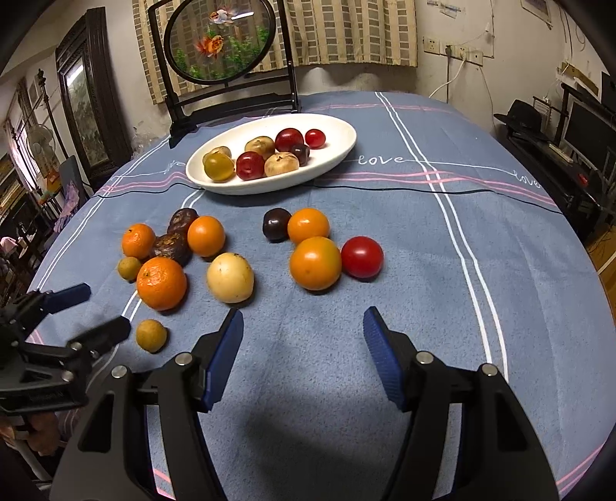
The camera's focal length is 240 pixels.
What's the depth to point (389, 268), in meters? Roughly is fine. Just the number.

0.18

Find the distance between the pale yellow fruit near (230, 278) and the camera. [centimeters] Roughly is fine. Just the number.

16

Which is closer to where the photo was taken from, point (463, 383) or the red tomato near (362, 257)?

point (463, 383)

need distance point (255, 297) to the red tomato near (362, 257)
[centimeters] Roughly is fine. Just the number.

9

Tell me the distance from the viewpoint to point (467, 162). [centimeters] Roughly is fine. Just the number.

27

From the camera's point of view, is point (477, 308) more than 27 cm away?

no

